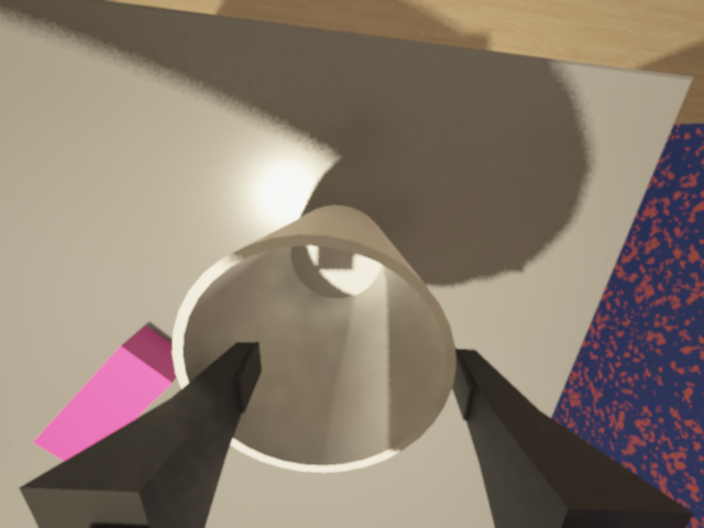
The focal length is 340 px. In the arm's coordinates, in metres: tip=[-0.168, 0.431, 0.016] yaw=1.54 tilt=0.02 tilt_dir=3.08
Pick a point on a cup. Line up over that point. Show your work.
Cup: at (323, 342)
Where the gripper would land: (357, 271)
Gap right in the picture ≈ -0.016 m
Gap up in the picture ≈ -0.024 m
Picture right, in the arm's axes = (cos(yaw), sin(yaw)) = (cos(1.54), sin(1.54)) = (0.031, 1.000)
Picture up, in the arm's axes = (-sin(yaw), cos(yaw)) = (-1.000, 0.031)
Move = gap right × picture right + gap up × picture up = -0.016 × (0.031, 1.000) + (-0.024) × (-1.000, 0.031) = (0.024, -0.017) m
Goal = tip + move = (-0.168, 0.431) + (0.024, -0.017) = (-0.144, 0.414) m
Length of the move = √(0.024² + (-0.017)²) = 0.029 m
Already lined up (within 0.02 m)? 0.029 ≥ 0.02, so no
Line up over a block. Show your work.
Block: at (112, 395)
Where the gripper would land: (357, 271)
Gap right in the picture ≈ -0.152 m
Gap up in the picture ≈ -0.080 m
Picture right, in the arm's axes = (cos(yaw), sin(yaw)) = (cos(1.54), sin(1.54)) = (0.031, 1.000)
Picture up, in the arm's axes = (-sin(yaw), cos(yaw)) = (-1.000, 0.031)
Move = gap right × picture right + gap up × picture up = -0.152 × (0.031, 1.000) + (-0.080) × (-1.000, 0.031) = (0.075, -0.154) m
Goal = tip + move = (-0.168, 0.431) + (0.075, -0.154) = (-0.093, 0.277) m
Length of the move = √(0.075² + (-0.154)²) = 0.171 m
Already lined up (within 0.02 m)? 0.171 ≥ 0.02, so no
